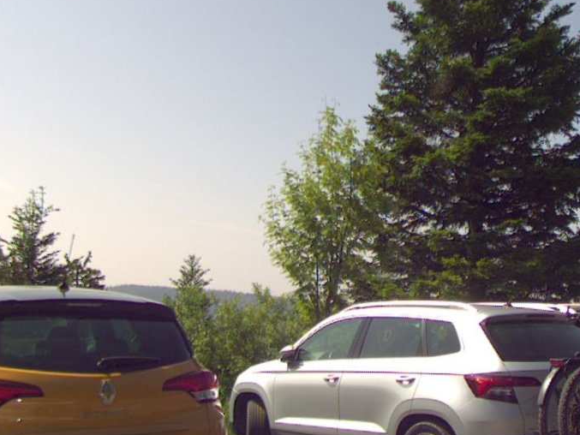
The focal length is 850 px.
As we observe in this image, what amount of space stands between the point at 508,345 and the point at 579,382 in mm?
648

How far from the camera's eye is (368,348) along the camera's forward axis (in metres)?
7.31

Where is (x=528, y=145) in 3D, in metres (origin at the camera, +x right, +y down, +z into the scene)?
(4.83, -1.39, 17.45)

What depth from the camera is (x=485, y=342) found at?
20.7ft

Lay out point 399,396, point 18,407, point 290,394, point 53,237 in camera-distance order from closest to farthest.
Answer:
point 18,407 < point 399,396 < point 290,394 < point 53,237

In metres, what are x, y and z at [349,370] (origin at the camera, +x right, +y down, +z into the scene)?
(0.52, 1.28, 7.30)

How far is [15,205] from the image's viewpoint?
21.7 m

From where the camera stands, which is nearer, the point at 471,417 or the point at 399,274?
the point at 471,417

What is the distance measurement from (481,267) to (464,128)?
330cm

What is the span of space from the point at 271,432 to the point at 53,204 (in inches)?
610

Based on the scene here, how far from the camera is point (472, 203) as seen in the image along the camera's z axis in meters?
18.6

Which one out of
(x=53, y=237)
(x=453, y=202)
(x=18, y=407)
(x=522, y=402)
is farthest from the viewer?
(x=53, y=237)

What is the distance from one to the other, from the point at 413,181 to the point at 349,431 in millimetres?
10552

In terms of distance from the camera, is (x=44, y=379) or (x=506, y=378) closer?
(x=44, y=379)

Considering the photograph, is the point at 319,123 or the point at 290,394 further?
the point at 319,123

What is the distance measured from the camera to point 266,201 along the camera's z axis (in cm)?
1263

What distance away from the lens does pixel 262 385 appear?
8.44 metres

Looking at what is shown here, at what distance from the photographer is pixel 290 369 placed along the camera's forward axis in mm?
8107

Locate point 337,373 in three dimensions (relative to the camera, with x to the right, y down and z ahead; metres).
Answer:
(0.42, 1.33, 7.45)

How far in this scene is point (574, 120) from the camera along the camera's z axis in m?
19.5

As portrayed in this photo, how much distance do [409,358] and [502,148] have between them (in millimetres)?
11227

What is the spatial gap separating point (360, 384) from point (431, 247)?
1098 centimetres

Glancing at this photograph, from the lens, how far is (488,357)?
6.09m
